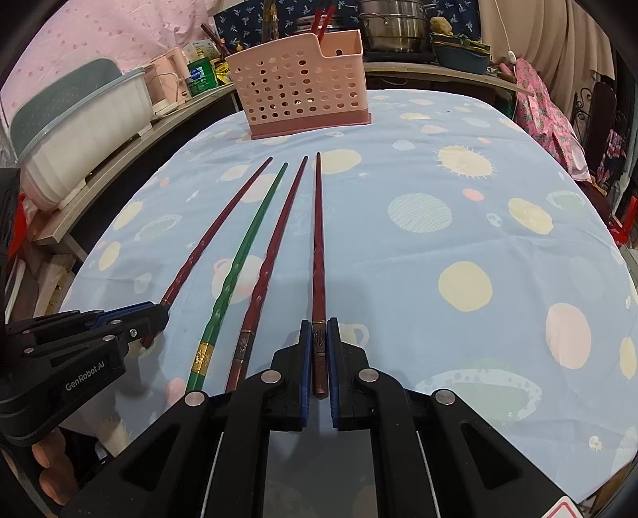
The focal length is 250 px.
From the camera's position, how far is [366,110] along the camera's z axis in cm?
28.3

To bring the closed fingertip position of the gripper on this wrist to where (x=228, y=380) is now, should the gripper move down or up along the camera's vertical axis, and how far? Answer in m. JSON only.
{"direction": "down", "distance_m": 0.025}

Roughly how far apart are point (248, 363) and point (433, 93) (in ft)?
1.96

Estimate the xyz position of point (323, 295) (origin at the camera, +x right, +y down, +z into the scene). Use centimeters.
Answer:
(0.2, 1.6, 14.2)

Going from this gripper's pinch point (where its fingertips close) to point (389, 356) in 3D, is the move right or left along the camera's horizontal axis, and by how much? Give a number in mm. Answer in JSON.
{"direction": "right", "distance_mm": 33}

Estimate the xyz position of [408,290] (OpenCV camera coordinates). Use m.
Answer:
(0.050, 0.013, 0.135)

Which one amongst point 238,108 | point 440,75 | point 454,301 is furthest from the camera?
point 238,108

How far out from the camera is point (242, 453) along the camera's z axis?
4.2cm

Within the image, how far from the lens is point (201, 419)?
52 mm

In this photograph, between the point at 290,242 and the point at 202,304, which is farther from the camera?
the point at 290,242

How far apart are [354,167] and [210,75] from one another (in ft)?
3.12

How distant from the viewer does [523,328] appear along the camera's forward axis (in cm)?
10.2

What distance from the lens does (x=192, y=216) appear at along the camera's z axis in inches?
9.07

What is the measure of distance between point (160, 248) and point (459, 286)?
0.835 feet

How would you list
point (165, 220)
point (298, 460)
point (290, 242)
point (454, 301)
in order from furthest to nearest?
point (165, 220)
point (290, 242)
point (454, 301)
point (298, 460)

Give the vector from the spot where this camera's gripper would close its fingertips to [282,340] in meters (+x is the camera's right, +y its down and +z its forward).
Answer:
(-0.022, 0.003, 0.001)

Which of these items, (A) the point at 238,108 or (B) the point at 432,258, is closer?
(B) the point at 432,258

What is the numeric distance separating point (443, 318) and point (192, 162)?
0.40 metres

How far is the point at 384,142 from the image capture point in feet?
0.82

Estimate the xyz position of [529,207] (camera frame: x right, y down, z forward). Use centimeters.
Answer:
(18.3, -5.3, 15.4)

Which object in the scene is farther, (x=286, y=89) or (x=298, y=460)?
(x=286, y=89)

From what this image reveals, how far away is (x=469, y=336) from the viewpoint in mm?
110

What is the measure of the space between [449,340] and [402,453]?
8.5cm

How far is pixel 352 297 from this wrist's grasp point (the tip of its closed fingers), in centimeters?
2.8

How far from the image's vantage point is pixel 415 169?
0.21 m

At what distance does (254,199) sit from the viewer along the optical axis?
22.3 centimetres

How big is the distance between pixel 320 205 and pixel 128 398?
212 mm
